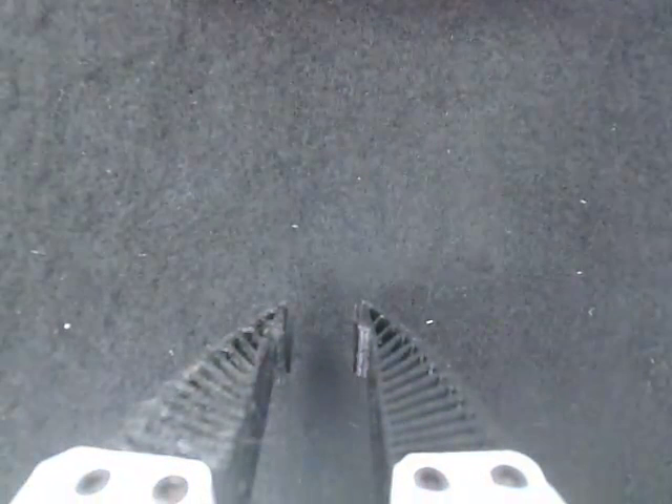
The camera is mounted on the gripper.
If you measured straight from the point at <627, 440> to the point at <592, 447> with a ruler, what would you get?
1.1 centimeters

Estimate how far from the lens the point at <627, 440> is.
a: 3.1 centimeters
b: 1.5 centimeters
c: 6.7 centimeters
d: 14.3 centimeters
d

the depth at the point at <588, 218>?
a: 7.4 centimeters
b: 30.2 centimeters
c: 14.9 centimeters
c

